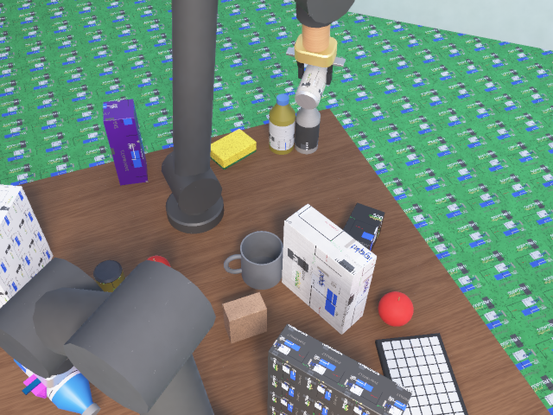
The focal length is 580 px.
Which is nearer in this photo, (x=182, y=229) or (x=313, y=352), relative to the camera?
(x=313, y=352)

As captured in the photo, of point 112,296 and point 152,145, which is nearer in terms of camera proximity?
point 112,296

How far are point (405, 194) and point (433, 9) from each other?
1461mm

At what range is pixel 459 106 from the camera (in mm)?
3022

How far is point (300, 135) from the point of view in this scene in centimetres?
145.5

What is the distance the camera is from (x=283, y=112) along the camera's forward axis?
55.29 inches

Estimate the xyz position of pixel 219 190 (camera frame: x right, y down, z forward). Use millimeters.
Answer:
(-125, -37, 1254)

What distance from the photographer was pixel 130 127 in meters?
1.285

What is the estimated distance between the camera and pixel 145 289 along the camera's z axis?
588mm

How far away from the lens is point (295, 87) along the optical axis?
311.0 cm

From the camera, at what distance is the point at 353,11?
3635mm

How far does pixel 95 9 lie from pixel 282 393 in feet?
10.951

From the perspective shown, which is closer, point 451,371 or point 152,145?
point 451,371

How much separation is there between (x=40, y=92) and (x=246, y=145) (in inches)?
79.81

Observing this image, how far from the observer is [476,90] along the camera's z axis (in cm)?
312.0

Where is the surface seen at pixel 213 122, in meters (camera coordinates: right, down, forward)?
(-0.317, -0.430, 2.907)

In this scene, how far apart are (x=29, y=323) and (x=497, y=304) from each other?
1911 millimetres
